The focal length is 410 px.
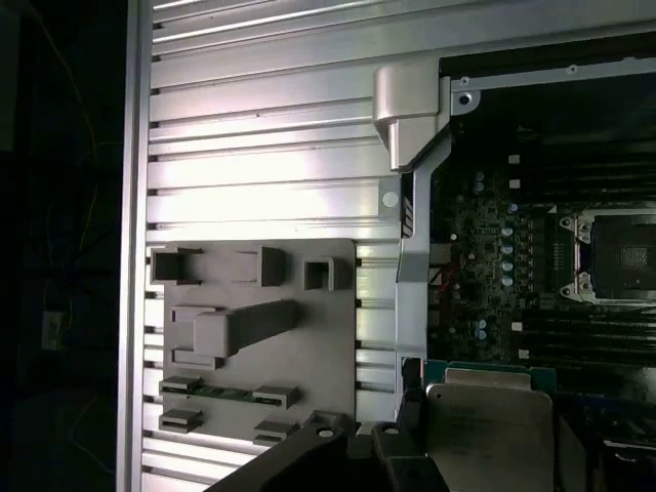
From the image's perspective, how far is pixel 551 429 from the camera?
0.363 feet

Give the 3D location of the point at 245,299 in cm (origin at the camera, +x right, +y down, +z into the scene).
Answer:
(-7.7, 4.4, 38.9)

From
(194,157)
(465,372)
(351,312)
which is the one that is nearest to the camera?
(465,372)

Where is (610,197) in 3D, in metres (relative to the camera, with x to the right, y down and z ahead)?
(0.206, -0.041, 0.292)

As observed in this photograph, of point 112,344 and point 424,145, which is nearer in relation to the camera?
point 424,145

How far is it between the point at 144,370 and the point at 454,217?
1.144ft

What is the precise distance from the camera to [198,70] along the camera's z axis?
1.395 ft

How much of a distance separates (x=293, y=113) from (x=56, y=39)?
5.721 feet

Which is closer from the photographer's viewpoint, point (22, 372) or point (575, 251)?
point (575, 251)

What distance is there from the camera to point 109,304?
1.471 meters

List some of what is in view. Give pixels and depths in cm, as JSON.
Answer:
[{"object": "counter", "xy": [268, 123], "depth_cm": 39.7}, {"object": "cpu", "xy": [491, 420], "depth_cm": 11.6}, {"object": "grey plastic plate", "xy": [257, 328], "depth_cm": 30.2}]

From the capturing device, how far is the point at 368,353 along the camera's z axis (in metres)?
0.356

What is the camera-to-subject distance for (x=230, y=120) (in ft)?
1.349

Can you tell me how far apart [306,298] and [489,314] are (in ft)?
0.509

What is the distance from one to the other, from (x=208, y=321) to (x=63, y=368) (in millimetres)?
1622

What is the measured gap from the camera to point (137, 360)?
1.406ft

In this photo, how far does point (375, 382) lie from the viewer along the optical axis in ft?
1.159

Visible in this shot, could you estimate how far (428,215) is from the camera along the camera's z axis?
0.214 metres
